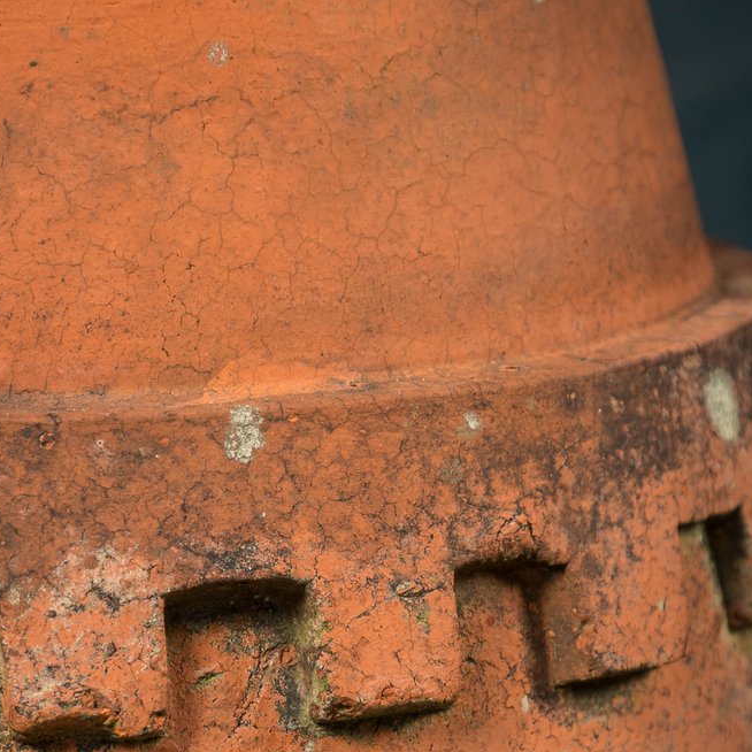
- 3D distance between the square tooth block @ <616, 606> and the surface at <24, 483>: 12.8 cm
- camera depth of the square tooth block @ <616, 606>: 51.2 cm
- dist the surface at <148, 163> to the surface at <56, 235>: 2.4 cm
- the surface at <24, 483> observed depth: 47.8 cm
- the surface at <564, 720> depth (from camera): 51.8 cm
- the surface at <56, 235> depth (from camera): 48.9 cm
